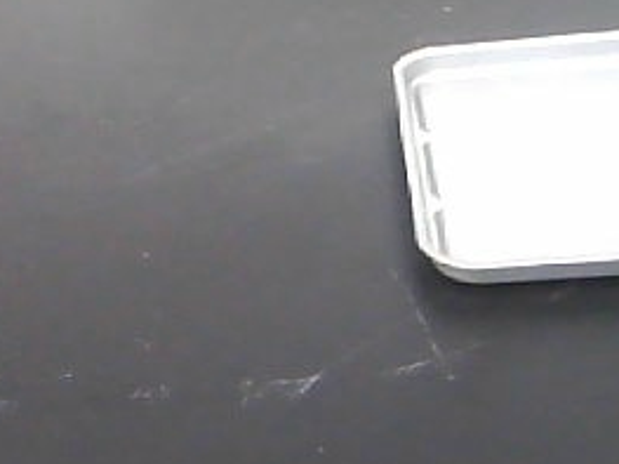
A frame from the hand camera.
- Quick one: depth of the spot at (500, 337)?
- 33.9 centimetres
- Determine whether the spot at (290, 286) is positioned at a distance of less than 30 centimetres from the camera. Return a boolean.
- False
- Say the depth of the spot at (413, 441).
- 30.8 centimetres
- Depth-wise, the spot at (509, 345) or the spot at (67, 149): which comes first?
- The spot at (509, 345)
